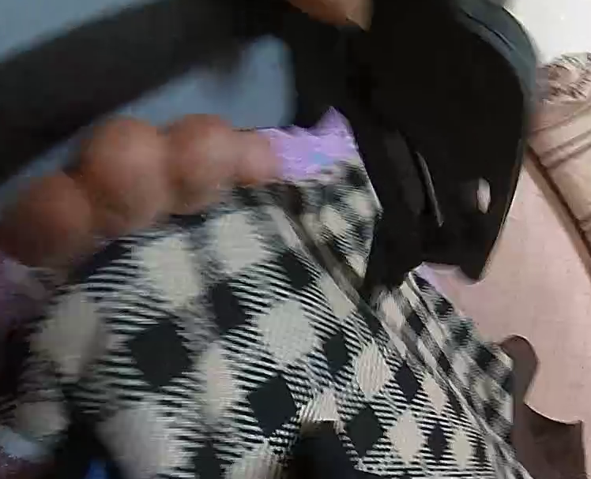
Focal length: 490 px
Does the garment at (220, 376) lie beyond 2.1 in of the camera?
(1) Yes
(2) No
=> 1
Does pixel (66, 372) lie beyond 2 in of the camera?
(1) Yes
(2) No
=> 1
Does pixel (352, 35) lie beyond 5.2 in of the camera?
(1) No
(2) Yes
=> 1
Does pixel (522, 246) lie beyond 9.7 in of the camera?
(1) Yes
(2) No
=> 1
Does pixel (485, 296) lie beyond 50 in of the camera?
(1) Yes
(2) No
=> 2
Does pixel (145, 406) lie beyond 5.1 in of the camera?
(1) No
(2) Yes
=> 1
